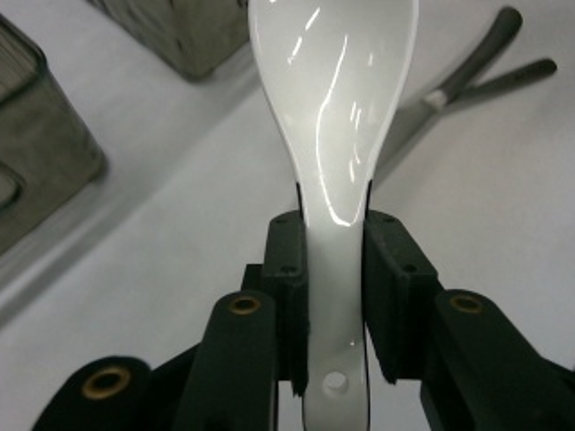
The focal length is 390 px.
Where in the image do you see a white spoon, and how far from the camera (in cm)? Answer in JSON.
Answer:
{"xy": [333, 115], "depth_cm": 8.2}

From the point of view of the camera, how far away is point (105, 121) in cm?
20.2

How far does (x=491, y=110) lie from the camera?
0.766 ft

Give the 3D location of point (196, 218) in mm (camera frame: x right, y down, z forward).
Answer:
(-44, 1, 192)

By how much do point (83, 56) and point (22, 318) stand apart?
0.14 meters

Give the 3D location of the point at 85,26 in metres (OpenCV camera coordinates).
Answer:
(-0.112, -0.106, 0.218)

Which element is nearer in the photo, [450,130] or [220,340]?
[220,340]

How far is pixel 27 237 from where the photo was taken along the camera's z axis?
0.588 feet

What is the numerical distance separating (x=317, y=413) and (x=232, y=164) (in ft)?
0.45

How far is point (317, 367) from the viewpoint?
3.62 inches

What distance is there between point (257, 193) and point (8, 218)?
0.350ft

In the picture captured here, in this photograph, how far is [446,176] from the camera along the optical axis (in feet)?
0.71

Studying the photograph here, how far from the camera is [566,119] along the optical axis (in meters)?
0.24

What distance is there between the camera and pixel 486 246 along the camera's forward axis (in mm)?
206

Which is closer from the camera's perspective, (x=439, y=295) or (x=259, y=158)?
(x=439, y=295)

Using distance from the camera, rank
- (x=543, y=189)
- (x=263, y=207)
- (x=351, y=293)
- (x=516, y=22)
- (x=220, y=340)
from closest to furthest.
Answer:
(x=220, y=340) < (x=351, y=293) < (x=263, y=207) < (x=543, y=189) < (x=516, y=22)

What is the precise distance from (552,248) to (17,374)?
0.27 m

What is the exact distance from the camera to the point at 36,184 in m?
0.16
